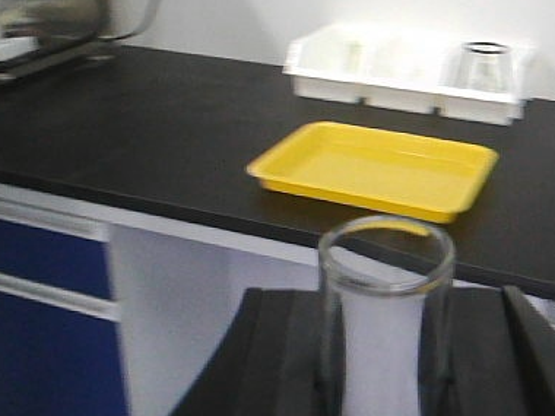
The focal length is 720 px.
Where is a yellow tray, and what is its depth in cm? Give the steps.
Location: (364, 167)
Edges: (266, 151), (479, 187)
Size in the image = sqrt((479 - 266)**2 + (187 - 151)**2) = 216 px
Physical size ~ 33.8 cm
Depth = focal length * physical size / size in the image = 720 * 33.8 / 216 = 112.7 cm
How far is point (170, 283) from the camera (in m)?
1.132
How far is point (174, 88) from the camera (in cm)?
153.4
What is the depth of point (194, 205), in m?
1.023
